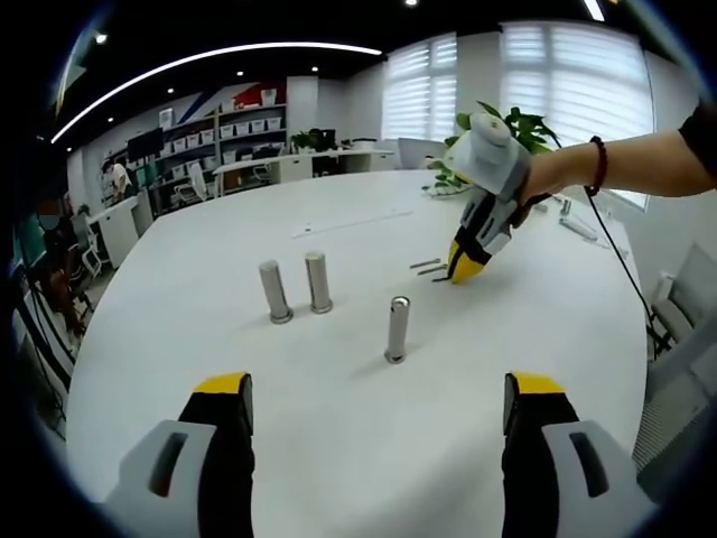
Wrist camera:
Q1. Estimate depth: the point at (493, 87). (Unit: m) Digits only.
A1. 1.86

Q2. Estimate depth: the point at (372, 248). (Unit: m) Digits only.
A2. 0.38

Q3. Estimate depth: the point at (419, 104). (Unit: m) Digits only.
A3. 3.03

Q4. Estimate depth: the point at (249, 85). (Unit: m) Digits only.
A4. 3.48

